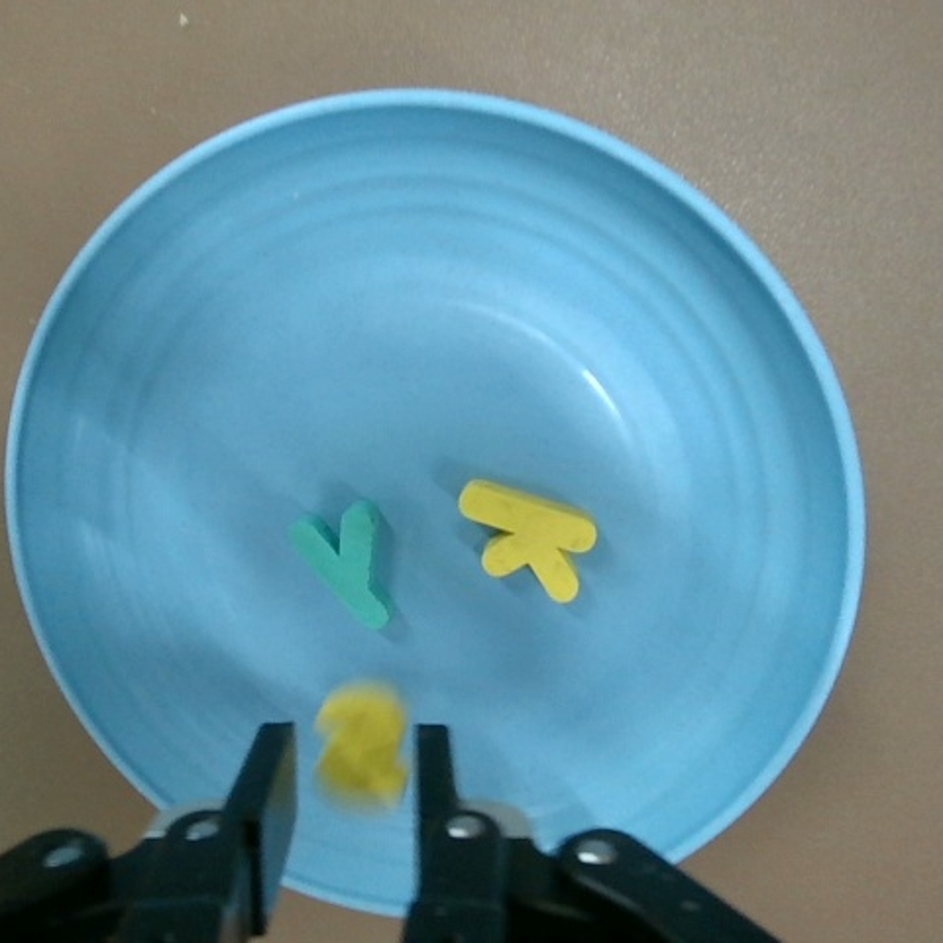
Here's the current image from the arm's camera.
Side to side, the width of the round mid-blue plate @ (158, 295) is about 19.6 cm.
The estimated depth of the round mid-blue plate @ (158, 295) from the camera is 18.2 cm.
